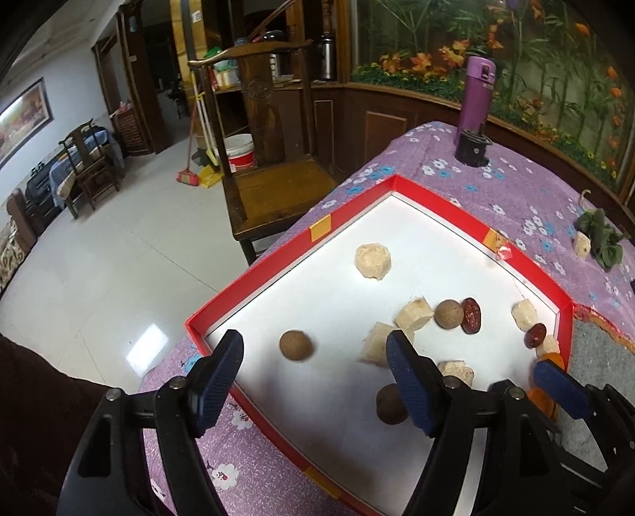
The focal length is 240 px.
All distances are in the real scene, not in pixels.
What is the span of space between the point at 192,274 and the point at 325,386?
1.267 m

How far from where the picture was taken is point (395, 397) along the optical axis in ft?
0.406

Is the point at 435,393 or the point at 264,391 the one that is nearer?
the point at 435,393

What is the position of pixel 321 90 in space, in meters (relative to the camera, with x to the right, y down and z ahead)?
(0.037, -0.958, 1.066)

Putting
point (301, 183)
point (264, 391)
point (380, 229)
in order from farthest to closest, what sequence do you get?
point (301, 183), point (380, 229), point (264, 391)

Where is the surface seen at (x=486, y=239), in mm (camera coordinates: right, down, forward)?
(181, -31, 210)

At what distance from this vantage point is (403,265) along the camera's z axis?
20.9 centimetres

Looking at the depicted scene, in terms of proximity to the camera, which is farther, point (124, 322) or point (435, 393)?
point (124, 322)

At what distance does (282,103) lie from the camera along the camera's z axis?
3.666 feet

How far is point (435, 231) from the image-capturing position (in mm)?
238

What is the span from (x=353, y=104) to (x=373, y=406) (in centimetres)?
140.1

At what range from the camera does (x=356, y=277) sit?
202mm

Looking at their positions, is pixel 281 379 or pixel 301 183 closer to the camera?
pixel 281 379

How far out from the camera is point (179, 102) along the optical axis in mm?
3301

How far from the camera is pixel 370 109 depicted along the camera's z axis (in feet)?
3.580

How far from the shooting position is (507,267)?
0.204m

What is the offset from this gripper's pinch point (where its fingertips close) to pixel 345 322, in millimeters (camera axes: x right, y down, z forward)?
(23, 5, 46)

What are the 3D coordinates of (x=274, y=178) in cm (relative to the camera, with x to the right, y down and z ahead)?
(-15.0, -33.3, 85.0)

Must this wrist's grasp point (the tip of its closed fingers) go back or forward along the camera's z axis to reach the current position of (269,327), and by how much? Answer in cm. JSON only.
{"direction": "forward", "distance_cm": 4.6}

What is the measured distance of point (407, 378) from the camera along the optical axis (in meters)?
0.084

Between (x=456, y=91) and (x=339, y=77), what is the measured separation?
2.047 feet

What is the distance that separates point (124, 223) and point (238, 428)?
2214 millimetres

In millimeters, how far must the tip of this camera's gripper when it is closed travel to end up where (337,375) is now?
46

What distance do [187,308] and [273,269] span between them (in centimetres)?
109.9

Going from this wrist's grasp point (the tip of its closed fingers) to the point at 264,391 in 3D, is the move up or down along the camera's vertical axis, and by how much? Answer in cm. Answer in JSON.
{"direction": "down", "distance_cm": 4.8}

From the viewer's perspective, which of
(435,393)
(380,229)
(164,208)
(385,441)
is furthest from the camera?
(164,208)

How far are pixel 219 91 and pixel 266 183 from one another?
109.3 cm
